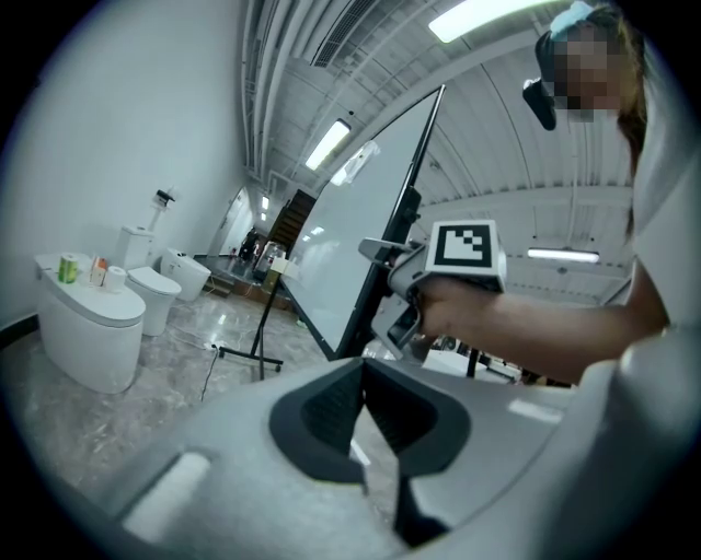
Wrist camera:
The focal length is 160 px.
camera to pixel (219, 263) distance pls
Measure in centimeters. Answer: 335.5 centimeters
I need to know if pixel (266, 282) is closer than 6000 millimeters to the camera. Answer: Yes
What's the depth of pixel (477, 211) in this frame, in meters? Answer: 2.108 meters
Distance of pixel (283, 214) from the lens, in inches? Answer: 155.9 inches
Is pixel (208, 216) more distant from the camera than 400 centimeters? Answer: No
